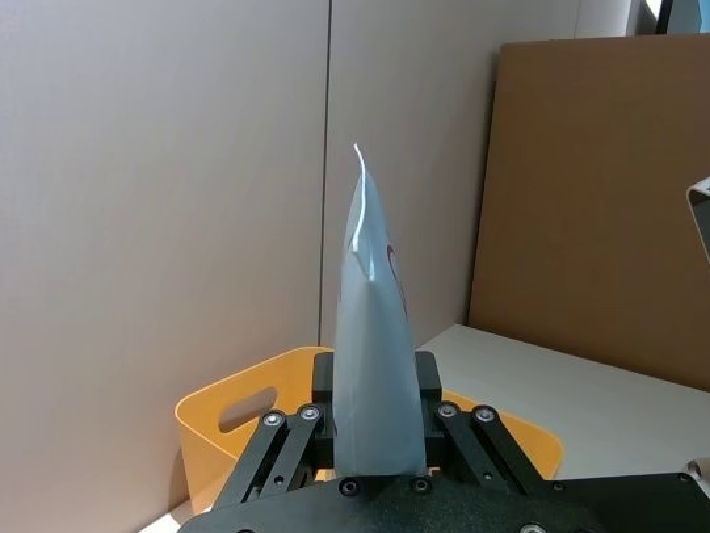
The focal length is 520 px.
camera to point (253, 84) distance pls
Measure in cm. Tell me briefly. Close to 47.6 cm.
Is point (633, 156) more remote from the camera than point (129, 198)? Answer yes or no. yes
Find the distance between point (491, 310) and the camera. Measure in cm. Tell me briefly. Roughly 97.0 cm from the viewpoint.
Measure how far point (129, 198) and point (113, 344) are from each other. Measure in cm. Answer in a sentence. They're about 11.6 cm apart.
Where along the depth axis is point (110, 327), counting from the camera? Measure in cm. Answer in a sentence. It's roughly 40.6 cm from the lens.
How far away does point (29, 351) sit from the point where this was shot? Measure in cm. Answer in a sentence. The camera is 35.7 cm from point (29, 351).
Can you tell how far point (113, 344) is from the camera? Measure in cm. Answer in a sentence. The camera is 41.0 cm from point (113, 344).
